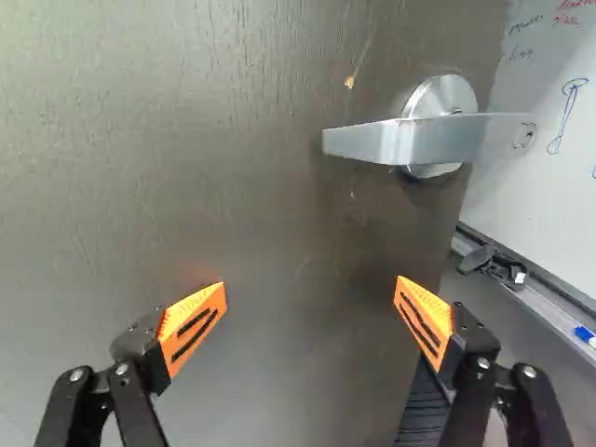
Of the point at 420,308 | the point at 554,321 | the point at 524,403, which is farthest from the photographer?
the point at 554,321

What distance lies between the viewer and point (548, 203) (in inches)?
18.67

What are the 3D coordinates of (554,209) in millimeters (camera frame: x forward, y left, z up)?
(464, -539, 48)

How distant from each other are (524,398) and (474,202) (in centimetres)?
77.3

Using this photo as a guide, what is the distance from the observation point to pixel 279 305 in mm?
244

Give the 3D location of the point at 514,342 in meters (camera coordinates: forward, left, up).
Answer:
(0.672, -0.650, -0.344)

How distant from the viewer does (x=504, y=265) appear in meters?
0.560

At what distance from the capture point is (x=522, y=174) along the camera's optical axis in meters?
0.536

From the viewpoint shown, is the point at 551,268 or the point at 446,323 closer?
the point at 446,323

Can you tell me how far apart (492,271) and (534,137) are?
335 mm

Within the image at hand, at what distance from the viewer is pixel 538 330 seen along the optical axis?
1.974ft

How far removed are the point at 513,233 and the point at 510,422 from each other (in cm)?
65.2

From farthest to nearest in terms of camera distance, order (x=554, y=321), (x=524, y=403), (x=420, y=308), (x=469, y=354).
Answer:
(x=554, y=321) → (x=420, y=308) → (x=469, y=354) → (x=524, y=403)

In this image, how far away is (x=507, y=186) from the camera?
58.3 centimetres

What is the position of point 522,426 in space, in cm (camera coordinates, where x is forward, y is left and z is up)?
(8.6, -9.0, -8.1)

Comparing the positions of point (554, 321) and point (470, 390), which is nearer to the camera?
point (470, 390)

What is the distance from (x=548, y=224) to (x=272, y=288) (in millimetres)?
629

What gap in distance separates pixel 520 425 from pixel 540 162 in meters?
0.649

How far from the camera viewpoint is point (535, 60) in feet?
1.602

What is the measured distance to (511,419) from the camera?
0.310ft

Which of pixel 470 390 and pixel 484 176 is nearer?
pixel 470 390

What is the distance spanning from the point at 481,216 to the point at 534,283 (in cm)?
23.7

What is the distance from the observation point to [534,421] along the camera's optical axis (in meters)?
0.079
